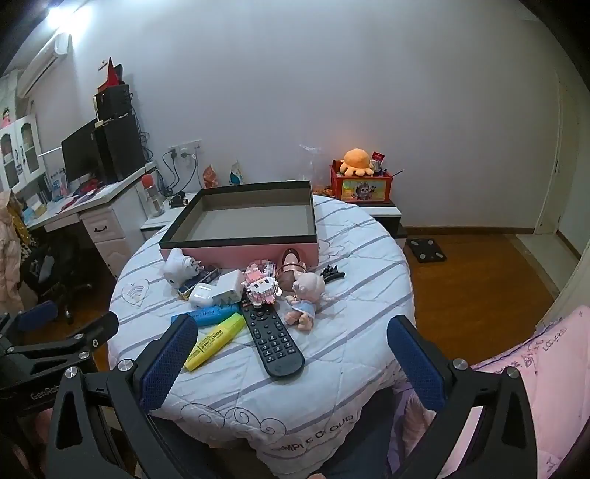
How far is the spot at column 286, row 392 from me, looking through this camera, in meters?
0.213 meters.
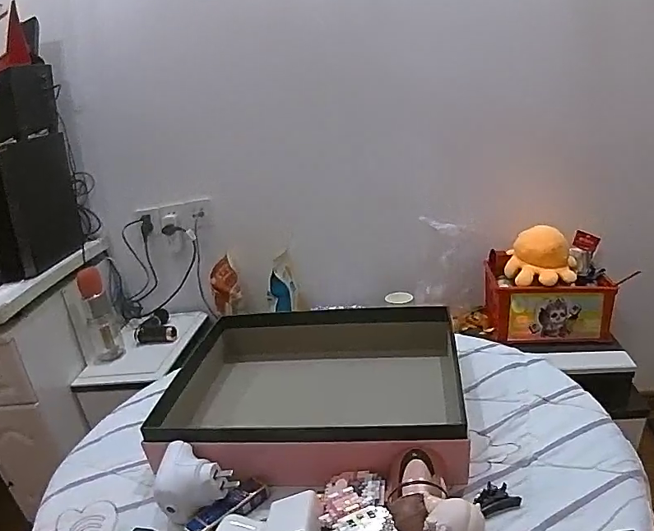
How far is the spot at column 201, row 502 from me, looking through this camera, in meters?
0.362 meters.
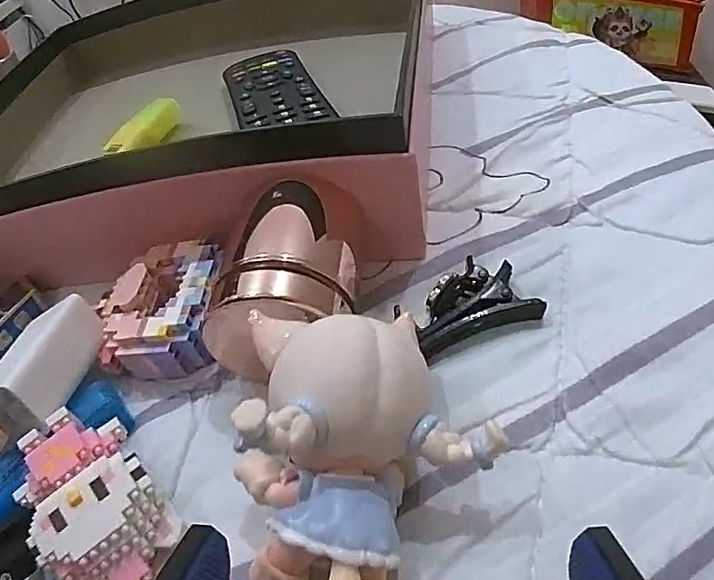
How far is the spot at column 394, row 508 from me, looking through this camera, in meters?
0.132 meters.
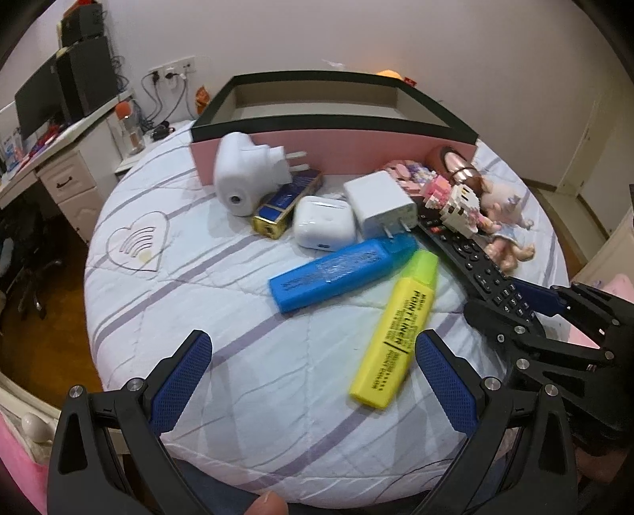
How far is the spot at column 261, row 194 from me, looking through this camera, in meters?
0.170 meters.
